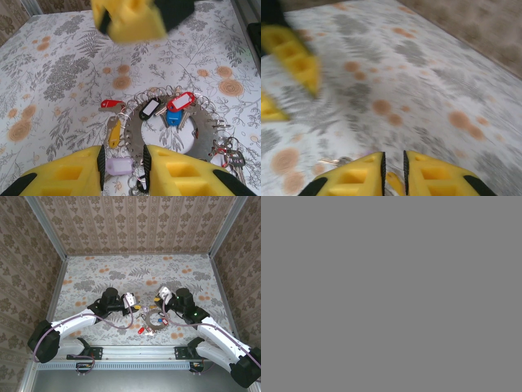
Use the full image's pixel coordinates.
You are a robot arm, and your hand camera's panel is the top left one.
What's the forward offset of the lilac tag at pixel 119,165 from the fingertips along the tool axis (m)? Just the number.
0.11
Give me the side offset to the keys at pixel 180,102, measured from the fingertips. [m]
0.10 to the right
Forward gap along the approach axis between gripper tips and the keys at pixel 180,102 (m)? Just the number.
0.18
